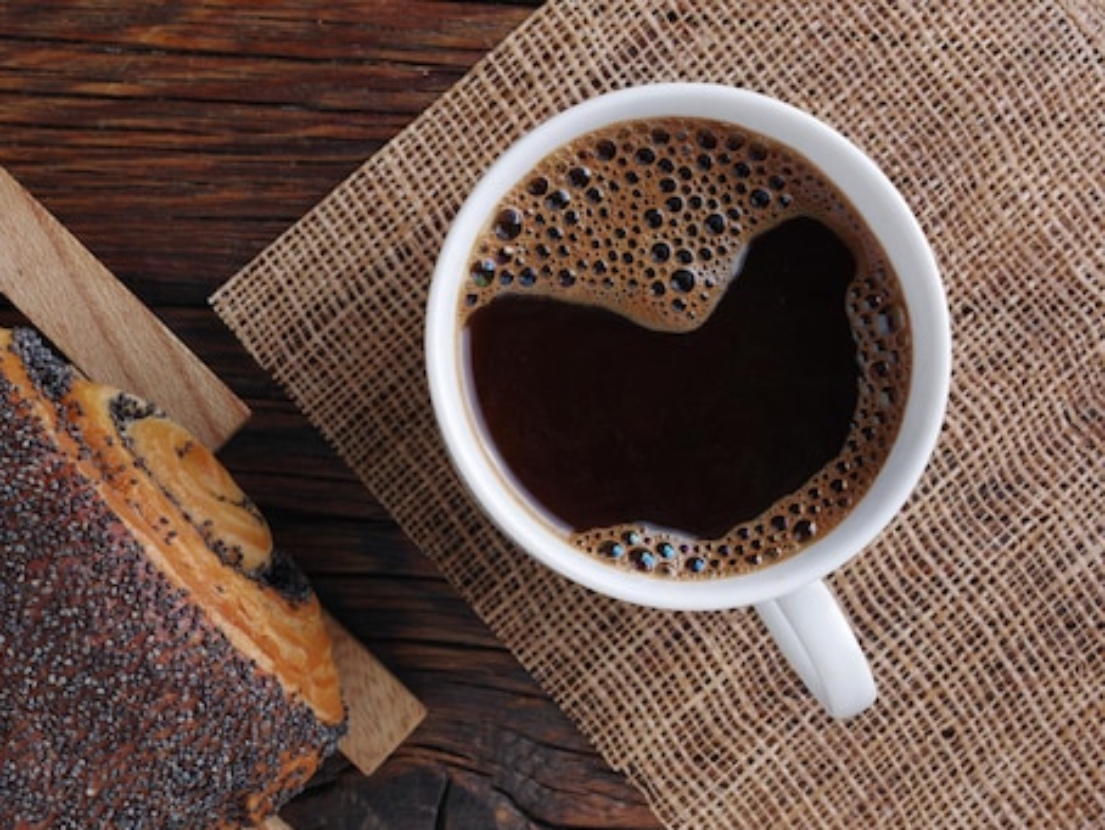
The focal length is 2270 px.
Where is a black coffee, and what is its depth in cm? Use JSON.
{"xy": [685, 344], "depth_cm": 38.8}
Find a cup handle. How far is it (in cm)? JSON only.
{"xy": [821, 648], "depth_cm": 37.5}
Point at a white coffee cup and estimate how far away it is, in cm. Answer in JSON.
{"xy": [806, 565], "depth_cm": 37.1}
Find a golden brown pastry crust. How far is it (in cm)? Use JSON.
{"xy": [37, 638], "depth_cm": 38.3}
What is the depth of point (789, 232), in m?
0.39
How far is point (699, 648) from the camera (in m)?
0.43
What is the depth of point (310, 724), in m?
0.40
